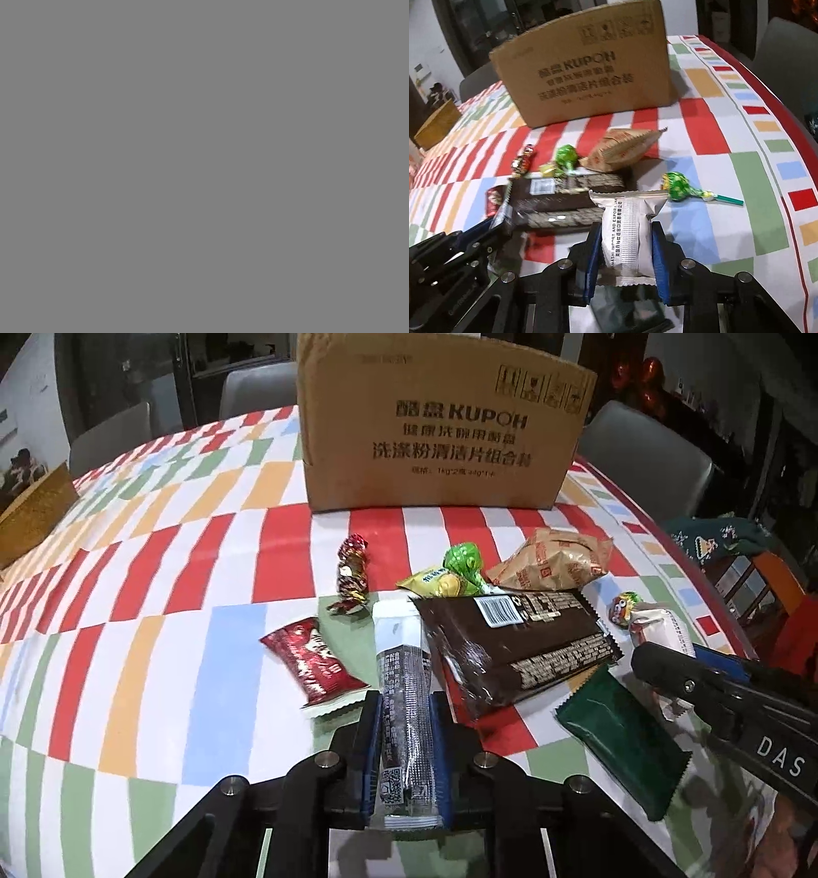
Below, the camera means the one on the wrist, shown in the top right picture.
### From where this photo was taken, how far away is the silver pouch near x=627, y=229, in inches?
4.0 in

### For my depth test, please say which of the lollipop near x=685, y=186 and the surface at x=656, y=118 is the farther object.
the surface at x=656, y=118

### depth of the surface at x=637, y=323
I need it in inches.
3.9 in

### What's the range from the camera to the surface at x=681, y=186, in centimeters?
15.2 cm

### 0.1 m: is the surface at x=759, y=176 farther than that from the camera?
yes

